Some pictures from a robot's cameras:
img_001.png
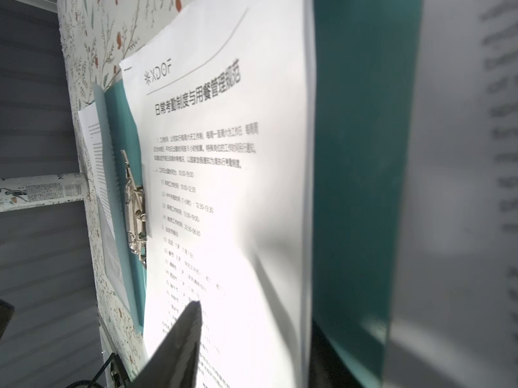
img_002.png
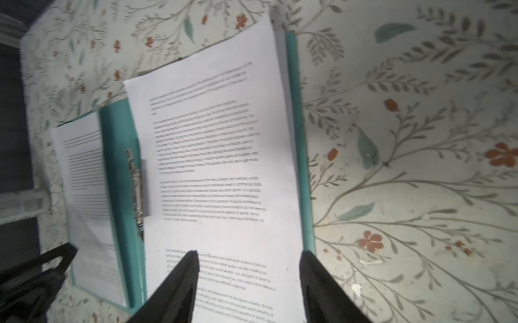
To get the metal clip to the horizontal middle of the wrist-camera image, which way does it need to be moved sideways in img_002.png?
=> right
